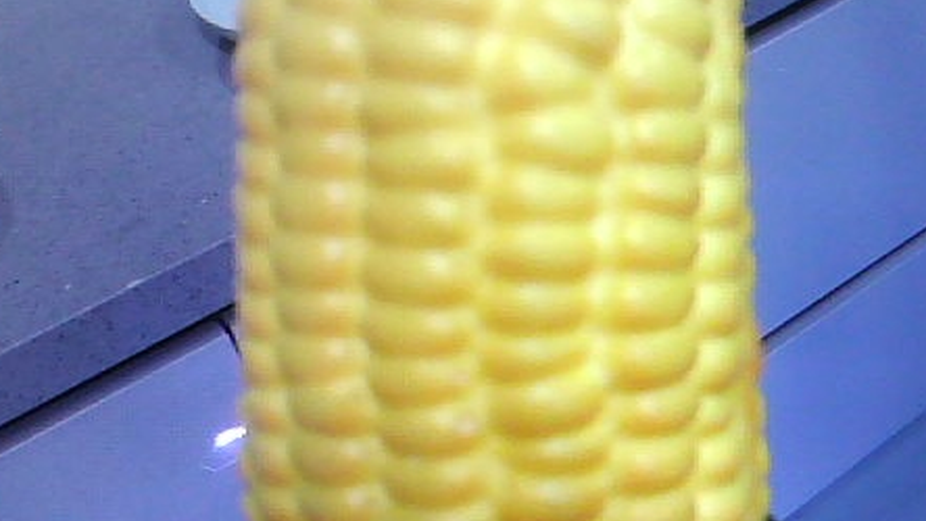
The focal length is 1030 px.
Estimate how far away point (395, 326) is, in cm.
7.5
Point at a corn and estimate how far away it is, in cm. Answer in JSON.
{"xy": [505, 459], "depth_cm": 7.6}
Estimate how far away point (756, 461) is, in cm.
9.0
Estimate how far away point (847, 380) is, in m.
1.11
